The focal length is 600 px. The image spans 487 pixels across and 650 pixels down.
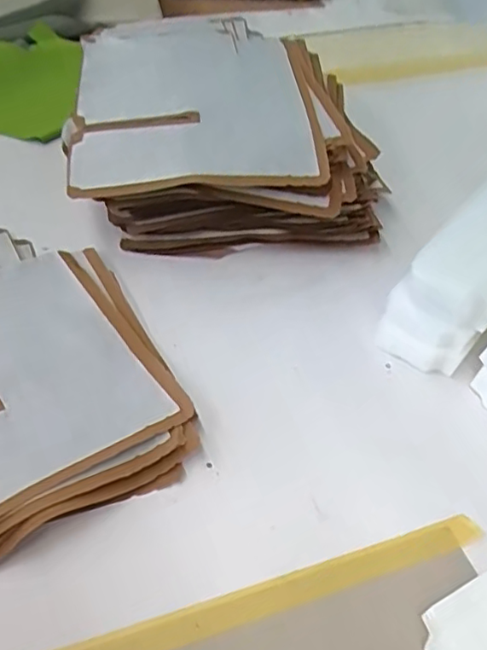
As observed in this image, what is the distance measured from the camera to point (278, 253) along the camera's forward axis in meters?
0.473

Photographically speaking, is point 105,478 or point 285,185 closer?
point 105,478

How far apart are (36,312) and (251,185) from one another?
17.7 centimetres

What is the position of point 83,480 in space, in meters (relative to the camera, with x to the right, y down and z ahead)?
(-0.086, 0.083, 0.316)

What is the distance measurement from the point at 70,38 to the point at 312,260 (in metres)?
0.418

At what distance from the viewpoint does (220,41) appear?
1.852 feet

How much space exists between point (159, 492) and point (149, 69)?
1.271 feet

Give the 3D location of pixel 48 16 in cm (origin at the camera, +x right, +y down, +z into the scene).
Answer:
(-22.1, -34.8, 67.6)

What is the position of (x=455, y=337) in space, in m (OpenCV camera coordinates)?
(0.136, 0.008, 0.388)

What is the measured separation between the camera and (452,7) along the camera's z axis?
34.49 inches

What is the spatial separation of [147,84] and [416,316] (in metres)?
0.319

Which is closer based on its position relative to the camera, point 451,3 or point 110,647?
point 110,647

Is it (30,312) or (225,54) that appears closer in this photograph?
(30,312)

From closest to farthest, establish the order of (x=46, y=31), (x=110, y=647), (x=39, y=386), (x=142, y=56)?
(x=110, y=647), (x=39, y=386), (x=142, y=56), (x=46, y=31)

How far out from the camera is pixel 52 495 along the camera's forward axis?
30.7 centimetres

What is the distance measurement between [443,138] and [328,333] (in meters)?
0.282

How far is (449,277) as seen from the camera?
0.382 metres

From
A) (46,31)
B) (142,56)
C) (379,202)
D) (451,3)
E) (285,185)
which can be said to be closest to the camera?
(285,185)

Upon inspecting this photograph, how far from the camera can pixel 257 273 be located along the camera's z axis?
1.518 ft

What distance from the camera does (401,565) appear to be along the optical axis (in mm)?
309

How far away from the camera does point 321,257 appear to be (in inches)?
18.75

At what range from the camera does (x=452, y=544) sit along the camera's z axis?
319 mm

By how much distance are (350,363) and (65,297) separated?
0.669 ft
